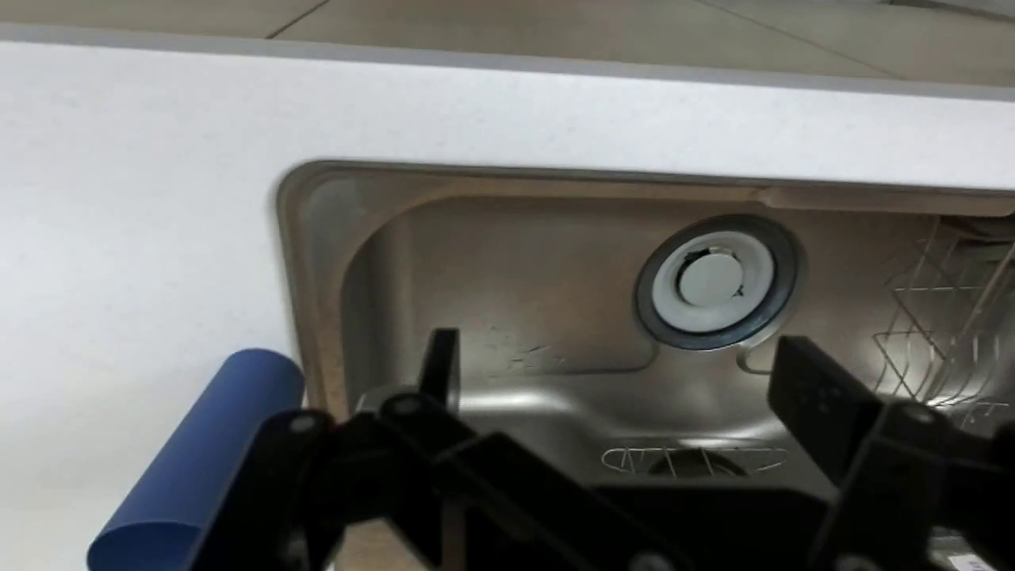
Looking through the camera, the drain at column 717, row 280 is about 696 millimetres away.
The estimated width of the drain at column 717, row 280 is 195 millimetres.
